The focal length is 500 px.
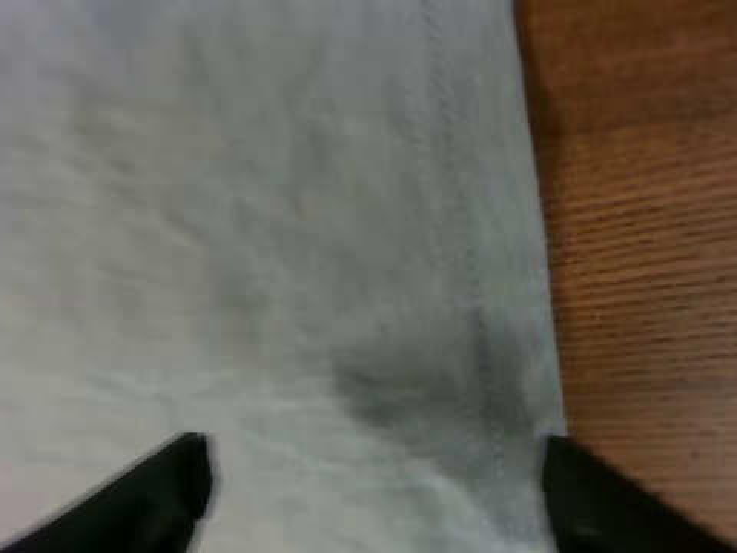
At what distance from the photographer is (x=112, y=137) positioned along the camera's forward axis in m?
0.114

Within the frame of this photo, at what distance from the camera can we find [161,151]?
0.111 metres

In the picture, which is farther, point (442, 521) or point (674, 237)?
point (442, 521)

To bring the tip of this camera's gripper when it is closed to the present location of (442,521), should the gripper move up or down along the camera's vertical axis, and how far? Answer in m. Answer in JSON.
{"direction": "down", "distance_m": 0.025}

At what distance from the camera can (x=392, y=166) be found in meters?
0.100

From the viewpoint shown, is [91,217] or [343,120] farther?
[91,217]

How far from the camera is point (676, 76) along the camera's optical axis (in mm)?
83

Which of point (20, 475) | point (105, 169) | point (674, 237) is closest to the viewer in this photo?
point (674, 237)

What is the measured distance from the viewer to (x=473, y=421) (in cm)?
11.1

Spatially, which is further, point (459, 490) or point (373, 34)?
point (459, 490)

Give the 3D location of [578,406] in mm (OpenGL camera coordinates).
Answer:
(44, -27, -104)

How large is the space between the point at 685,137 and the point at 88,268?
0.440 ft

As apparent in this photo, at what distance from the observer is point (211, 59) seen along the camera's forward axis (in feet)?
0.337

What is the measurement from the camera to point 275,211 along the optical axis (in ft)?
0.356

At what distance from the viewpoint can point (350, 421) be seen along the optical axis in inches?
4.68

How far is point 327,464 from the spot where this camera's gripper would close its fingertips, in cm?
3.4

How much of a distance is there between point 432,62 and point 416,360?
0.200 ft

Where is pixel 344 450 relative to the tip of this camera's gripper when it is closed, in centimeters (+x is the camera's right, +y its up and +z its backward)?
(-0.7, -0.8, -2.7)

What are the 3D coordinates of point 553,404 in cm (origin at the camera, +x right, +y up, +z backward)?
(3.9, -2.7, -10.5)

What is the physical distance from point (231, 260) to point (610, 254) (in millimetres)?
80

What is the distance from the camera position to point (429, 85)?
93mm

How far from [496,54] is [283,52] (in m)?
0.041

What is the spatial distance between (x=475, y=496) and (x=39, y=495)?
0.441ft

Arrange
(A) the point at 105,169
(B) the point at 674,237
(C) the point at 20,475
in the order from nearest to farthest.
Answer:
(B) the point at 674,237, (A) the point at 105,169, (C) the point at 20,475

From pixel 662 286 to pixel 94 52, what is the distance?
12.7cm

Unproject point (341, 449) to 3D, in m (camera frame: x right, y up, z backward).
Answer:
(-0.006, -0.042, -0.122)

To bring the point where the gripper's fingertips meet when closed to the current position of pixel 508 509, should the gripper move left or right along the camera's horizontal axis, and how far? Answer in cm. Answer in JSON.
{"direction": "right", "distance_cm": 3.1}
